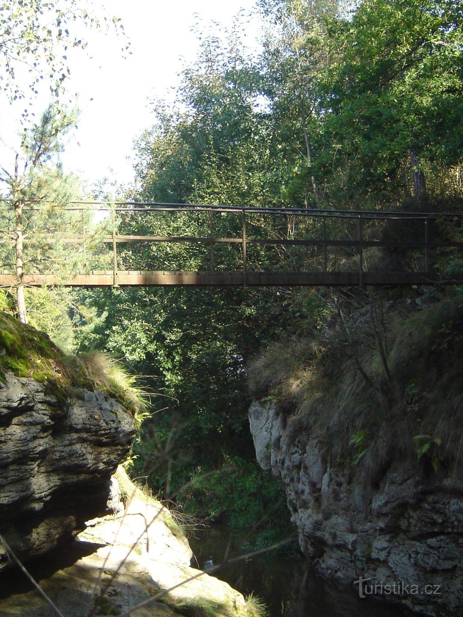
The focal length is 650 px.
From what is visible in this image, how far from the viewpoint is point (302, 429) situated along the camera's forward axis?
45.6 ft

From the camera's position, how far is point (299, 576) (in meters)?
13.9

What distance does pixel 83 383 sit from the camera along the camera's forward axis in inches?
298

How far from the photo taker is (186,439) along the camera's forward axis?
20816 mm

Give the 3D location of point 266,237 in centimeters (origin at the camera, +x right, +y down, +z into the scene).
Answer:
(100, -202, 1864)

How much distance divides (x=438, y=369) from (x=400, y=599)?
380 centimetres

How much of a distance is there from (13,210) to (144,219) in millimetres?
12676

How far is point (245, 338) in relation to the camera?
19.9 meters

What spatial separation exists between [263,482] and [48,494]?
13.1 metres

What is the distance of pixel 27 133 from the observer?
891 cm

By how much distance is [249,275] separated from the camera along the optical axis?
1099 centimetres

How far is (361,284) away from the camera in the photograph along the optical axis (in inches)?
449

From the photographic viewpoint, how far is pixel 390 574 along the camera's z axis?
35.7 feet

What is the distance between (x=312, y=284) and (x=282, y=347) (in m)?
4.80

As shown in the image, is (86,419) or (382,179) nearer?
(86,419)

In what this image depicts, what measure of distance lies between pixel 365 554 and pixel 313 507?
1817 millimetres

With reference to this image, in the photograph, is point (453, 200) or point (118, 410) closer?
point (118, 410)

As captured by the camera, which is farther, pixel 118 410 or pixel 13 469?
pixel 118 410

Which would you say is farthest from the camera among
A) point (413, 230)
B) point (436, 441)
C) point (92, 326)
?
point (92, 326)

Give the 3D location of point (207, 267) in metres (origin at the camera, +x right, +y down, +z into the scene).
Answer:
(-0.73, -1.23, 19.65)

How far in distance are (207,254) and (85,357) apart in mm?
11630

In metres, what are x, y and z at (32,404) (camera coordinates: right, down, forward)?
(-1.92, 0.92, 6.27)

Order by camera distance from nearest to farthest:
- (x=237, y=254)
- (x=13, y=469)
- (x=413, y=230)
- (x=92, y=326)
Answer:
(x=13, y=469), (x=413, y=230), (x=237, y=254), (x=92, y=326)
